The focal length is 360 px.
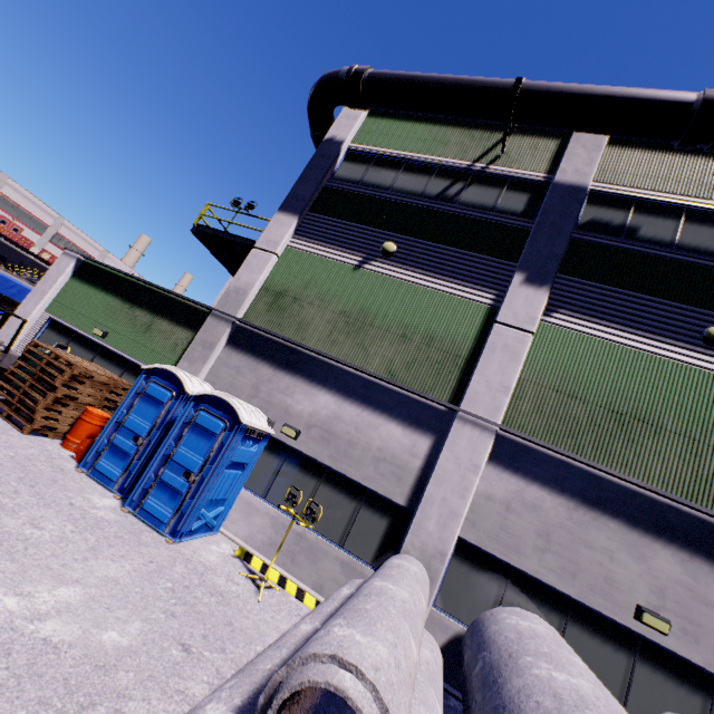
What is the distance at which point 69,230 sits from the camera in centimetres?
5675

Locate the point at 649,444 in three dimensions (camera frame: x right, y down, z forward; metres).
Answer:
(6.20, 1.85, 7.55)

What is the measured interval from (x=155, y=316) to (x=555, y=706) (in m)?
13.1

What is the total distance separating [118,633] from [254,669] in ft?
6.82

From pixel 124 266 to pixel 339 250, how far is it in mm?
70759

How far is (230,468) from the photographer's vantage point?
794 cm

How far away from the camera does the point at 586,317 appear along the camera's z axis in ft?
29.0

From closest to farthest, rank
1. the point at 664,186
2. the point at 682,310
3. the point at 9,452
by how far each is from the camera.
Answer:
the point at 9,452, the point at 682,310, the point at 664,186

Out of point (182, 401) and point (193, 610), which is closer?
point (193, 610)

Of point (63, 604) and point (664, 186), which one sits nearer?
point (63, 604)

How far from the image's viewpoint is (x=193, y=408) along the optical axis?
313 inches

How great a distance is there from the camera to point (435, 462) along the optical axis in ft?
26.9

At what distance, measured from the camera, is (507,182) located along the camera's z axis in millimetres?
11000

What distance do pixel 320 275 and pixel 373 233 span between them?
2118mm

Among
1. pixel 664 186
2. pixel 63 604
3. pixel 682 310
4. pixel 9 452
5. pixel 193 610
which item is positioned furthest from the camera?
pixel 664 186

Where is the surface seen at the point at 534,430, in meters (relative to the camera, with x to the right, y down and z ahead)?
(4.06, 1.67, 8.15)

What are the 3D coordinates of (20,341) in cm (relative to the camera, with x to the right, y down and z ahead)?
(-1229, -55, 1304)

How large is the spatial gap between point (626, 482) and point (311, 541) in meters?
6.91

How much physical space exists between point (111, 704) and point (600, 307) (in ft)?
36.0

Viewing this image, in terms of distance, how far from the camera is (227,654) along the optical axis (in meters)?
4.79

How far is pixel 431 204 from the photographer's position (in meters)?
11.2

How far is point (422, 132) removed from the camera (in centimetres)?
1241
